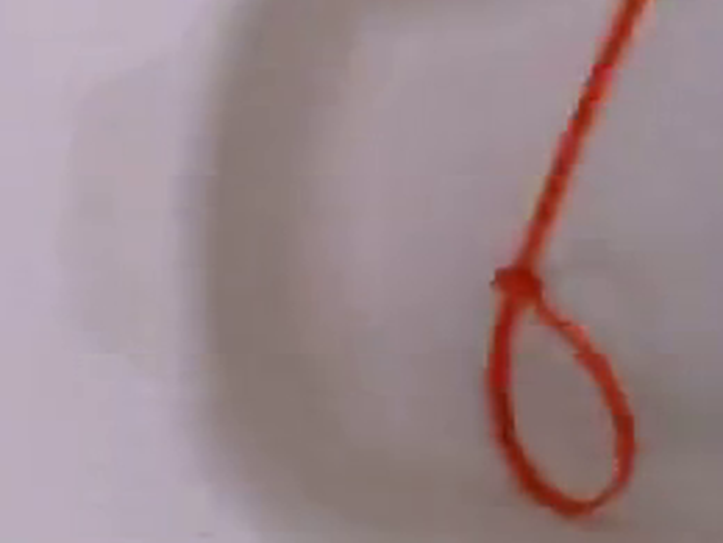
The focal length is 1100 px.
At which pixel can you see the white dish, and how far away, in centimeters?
[329, 154], 25.0 centimeters

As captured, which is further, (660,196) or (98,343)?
(98,343)

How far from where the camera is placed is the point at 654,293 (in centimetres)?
23.6

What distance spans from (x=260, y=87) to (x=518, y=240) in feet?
0.227

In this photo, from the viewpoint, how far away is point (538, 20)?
0.787 feet

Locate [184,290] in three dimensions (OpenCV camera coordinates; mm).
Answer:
(-42, 5, 260)

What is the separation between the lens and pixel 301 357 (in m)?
0.250

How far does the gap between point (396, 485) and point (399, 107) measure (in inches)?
3.37

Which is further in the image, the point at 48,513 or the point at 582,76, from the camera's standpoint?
the point at 48,513

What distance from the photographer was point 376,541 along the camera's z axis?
0.829ft

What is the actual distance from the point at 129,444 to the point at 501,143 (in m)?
0.115

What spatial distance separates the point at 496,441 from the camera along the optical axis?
0.244 m

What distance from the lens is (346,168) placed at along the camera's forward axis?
24.9 cm

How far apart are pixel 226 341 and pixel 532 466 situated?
7.6cm

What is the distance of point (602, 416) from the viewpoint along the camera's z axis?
0.239 m

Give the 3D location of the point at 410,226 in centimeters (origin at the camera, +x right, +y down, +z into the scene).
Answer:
(1.1, -1.0, 24.7)

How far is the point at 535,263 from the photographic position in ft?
0.791

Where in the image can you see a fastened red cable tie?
(560,402)
